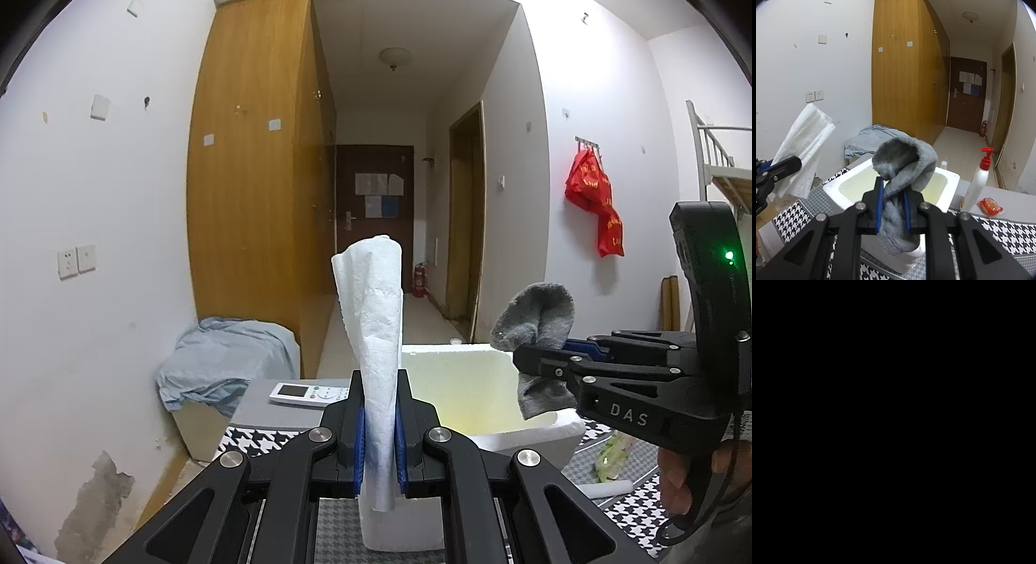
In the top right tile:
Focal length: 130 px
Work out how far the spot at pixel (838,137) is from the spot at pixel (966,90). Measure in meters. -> About 3.33 m.
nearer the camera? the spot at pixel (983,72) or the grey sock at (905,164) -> The grey sock at (905,164), it seems.
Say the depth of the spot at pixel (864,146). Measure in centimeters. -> It's 123 cm away.
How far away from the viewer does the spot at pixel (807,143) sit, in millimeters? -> Somewhere near 129 mm.
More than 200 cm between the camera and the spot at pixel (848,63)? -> no
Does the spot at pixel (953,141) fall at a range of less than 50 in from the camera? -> no
